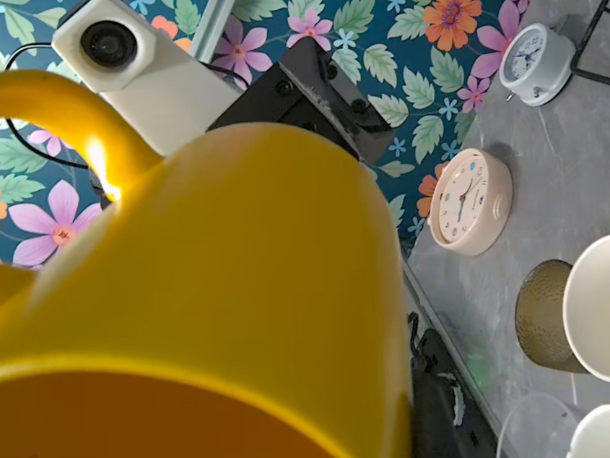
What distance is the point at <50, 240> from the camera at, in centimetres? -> 77.5 centimetres
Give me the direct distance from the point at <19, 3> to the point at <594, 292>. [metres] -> 0.715 metres
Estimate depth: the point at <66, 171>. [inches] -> 29.0 inches
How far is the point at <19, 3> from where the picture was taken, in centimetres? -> 64.7 centimetres
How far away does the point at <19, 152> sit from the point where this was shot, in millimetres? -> 721 millimetres
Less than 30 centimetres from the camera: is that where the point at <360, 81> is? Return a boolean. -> false
